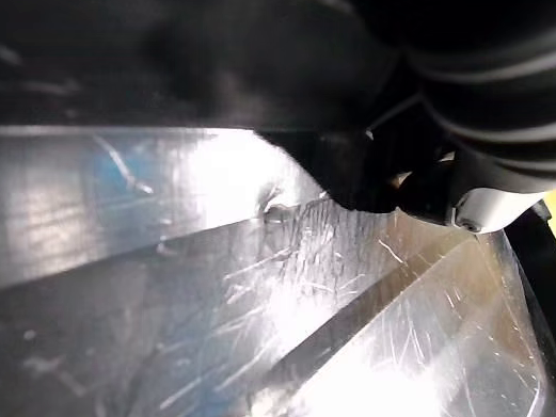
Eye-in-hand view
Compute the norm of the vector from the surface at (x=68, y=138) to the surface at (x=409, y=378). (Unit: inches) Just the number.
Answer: 4.8
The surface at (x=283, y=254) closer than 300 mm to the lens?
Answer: Yes
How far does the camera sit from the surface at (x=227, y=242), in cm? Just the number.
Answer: 9.5
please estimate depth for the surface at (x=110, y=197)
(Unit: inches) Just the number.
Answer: 3.0
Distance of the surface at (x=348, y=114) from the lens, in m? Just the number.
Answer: 0.101
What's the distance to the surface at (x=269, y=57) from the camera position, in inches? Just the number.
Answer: 3.5
